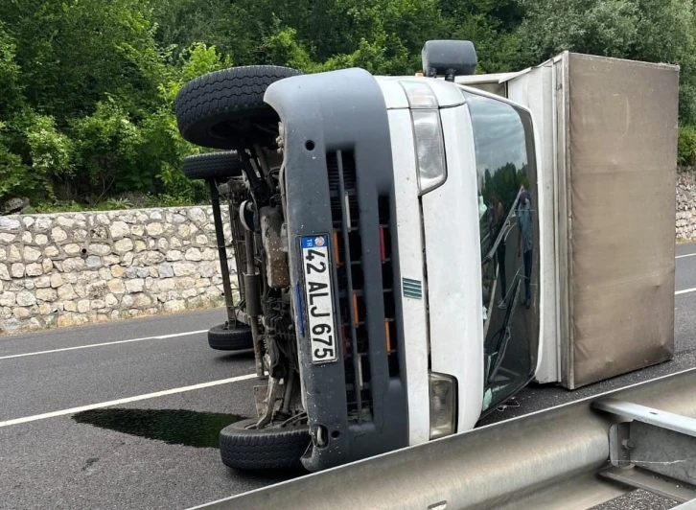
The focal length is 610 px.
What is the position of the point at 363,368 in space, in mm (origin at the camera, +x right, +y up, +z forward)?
(68, -489, 2615)

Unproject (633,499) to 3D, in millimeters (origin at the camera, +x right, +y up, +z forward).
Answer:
(1356, -1164, 2891)

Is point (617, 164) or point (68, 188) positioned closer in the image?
point (617, 164)

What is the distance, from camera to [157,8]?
1862cm

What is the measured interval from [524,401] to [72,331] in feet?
23.7

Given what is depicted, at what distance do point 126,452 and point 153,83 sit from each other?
476 inches

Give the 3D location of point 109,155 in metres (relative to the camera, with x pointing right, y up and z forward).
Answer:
(-5.08, 2.12, 12.96)

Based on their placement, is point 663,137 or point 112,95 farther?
point 112,95

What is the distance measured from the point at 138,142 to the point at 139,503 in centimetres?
1078

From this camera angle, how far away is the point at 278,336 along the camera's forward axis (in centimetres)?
325

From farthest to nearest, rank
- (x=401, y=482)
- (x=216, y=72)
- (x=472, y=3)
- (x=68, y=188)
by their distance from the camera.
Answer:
(x=472, y=3), (x=68, y=188), (x=216, y=72), (x=401, y=482)

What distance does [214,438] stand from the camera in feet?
12.9

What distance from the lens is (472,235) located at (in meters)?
2.74

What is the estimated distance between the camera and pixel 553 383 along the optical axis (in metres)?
4.63

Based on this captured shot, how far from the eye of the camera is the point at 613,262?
15.0ft

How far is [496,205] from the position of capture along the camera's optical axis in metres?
3.03

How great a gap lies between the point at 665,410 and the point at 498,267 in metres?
1.06

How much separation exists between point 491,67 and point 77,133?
1310 cm

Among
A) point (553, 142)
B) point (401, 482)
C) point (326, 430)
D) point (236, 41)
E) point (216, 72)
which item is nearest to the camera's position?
point (401, 482)

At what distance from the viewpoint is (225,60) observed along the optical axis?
1589 centimetres

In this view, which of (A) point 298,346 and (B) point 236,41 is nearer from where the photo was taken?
(A) point 298,346

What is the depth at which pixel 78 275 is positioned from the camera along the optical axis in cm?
995

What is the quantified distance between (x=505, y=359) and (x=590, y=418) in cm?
113
